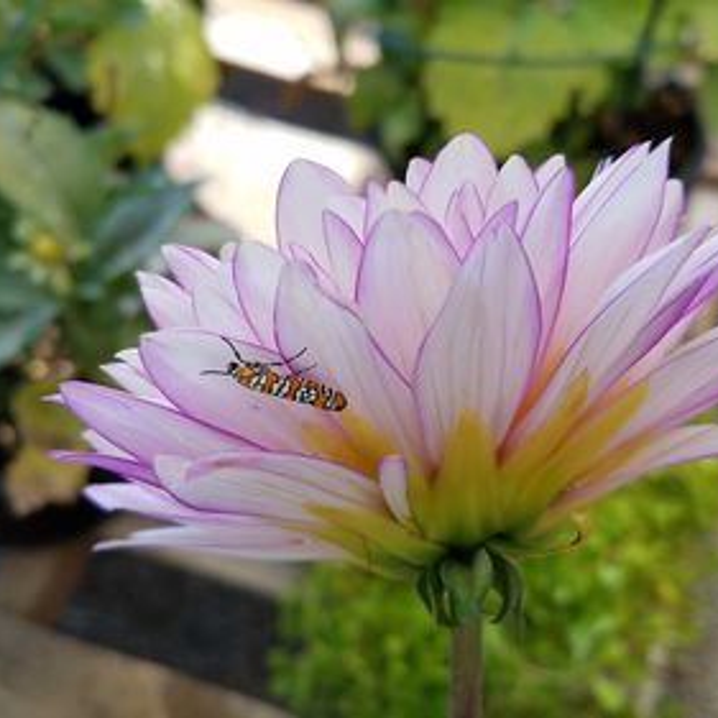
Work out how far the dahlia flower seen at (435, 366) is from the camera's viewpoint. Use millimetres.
~282 mm.

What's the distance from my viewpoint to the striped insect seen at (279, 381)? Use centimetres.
~28.8 cm.

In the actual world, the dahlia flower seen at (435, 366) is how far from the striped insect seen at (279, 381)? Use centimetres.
~2.2 cm.

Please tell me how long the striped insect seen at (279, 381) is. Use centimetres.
~2.0 cm.

